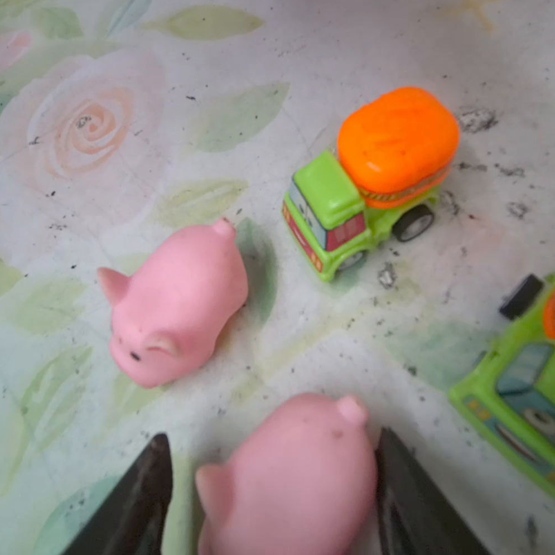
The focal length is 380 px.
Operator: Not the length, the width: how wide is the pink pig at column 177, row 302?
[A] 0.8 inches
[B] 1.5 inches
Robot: B
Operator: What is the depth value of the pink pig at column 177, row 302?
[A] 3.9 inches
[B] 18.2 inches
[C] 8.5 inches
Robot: A
